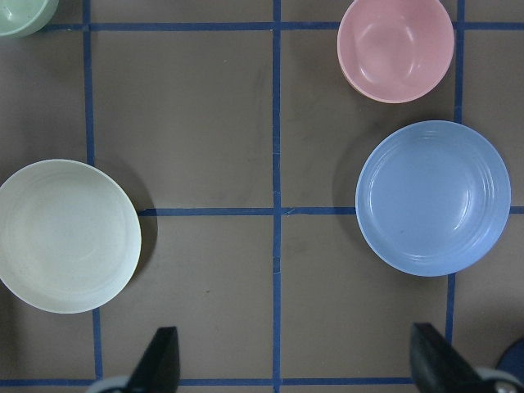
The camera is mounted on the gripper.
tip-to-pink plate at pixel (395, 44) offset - right 15.5 cm / up 21.4 cm / forward 35.1 cm
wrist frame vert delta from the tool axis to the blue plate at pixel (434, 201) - up 1.3 cm
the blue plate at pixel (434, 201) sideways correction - right 21.4 cm
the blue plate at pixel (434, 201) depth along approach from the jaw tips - 35.2 cm
